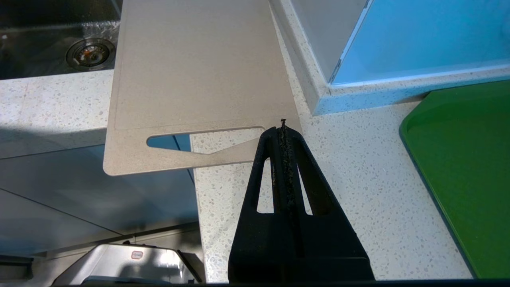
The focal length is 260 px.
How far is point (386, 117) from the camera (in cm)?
34.7
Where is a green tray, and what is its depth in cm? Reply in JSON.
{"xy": [456, 126], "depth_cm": 34.9}
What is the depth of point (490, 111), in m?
0.361
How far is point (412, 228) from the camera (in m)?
0.275
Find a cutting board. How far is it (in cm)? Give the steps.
Location: (201, 80)
Edge pixels: (112, 87), (290, 87)
Size in pixels = 290 - 112 = 178 px
True size ≈ 23.4 cm
Distance = focal length · true size / size in pixels = 260 · 23.4 / 178 = 34.2 cm
